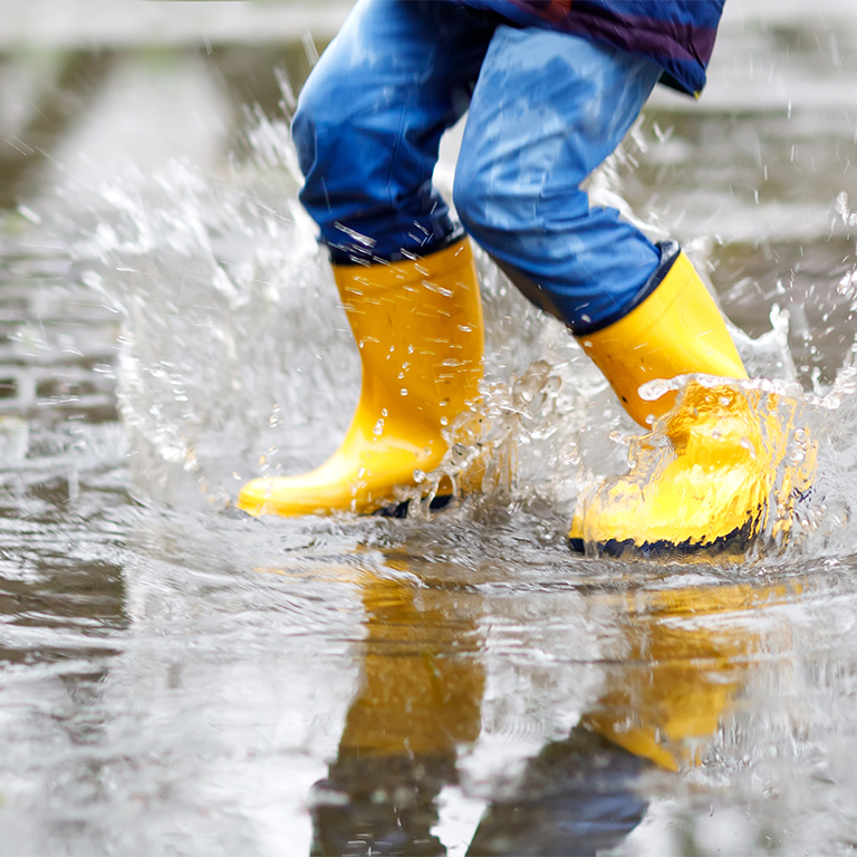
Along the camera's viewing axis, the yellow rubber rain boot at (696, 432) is 111.4 centimetres out.
